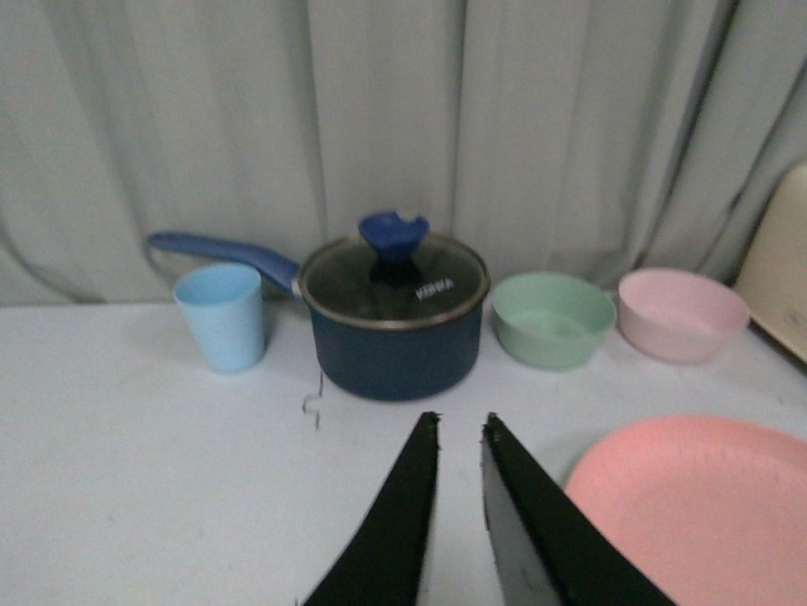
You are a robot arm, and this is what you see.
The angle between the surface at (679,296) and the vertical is 38°.
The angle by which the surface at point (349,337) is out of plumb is 8°.
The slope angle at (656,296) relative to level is 54°.
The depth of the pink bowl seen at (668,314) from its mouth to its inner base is 4.0 cm.
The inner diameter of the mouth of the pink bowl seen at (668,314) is 11.4 cm.
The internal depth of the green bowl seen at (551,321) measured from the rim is 4.2 cm.
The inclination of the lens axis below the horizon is 32°.
